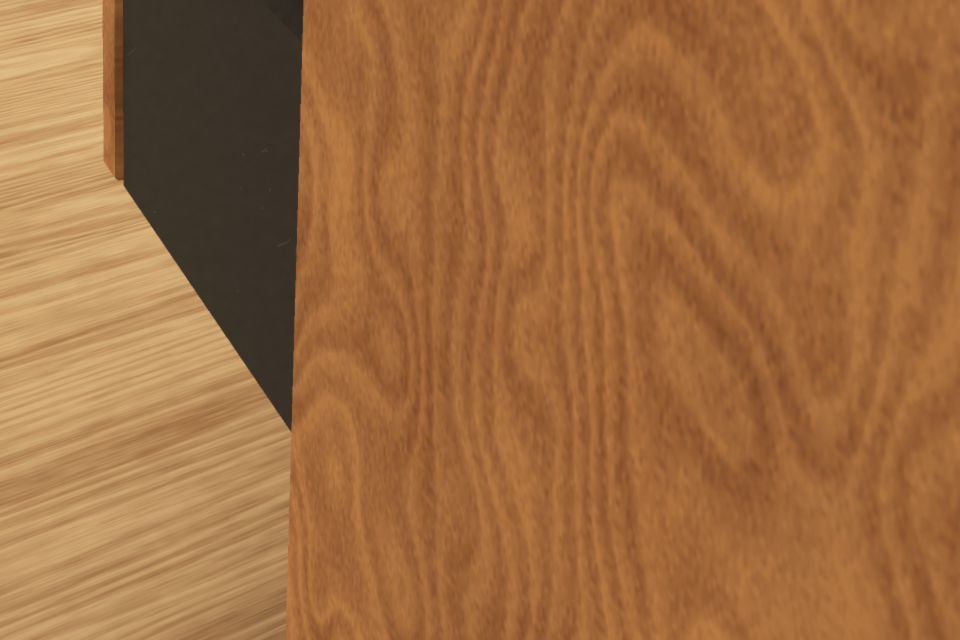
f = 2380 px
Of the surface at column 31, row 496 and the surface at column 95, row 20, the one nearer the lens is the surface at column 31, row 496.
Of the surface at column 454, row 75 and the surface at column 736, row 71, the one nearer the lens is the surface at column 736, row 71.
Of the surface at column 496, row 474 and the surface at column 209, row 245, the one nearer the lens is the surface at column 496, row 474.
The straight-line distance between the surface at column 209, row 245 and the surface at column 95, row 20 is fifty-eight centimetres.
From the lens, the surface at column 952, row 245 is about twenty-one centimetres away.
